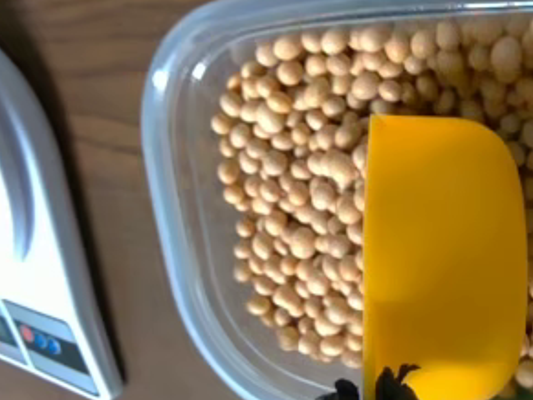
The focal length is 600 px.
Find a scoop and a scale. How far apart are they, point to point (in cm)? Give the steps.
Scoop: at (444, 199), depth ≈ 11.7 cm
Scale: at (17, 281), depth ≈ 33.5 cm
Offset in the image plane ≈ 21.1 cm
Depth offset = 33.5 − 11.7 = 21.8 cm
Total distance = √(offset in the image plane² + depth offset²) = √(21.1² + 21.8²) = 30.3 cm
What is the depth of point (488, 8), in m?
0.117
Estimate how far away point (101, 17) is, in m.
0.261
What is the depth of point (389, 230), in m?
0.114
